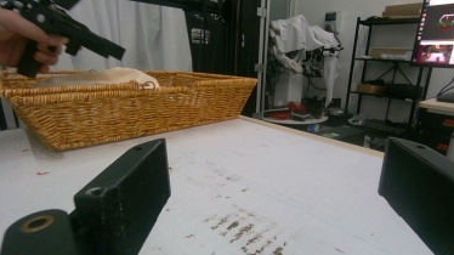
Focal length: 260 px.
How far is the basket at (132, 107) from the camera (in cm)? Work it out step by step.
Actual size ≈ 36.5 cm
Edge pixels: (15, 111), (242, 109)
Size in pixels = √((242 − 15)² + (111 − 109)²) = 227 px
Depth = focal length × actual size / size in pixels = 260 × 36.5 / 227 = 41.8 cm
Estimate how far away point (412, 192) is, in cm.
7.5
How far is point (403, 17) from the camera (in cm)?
248.5
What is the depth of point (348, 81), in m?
2.978
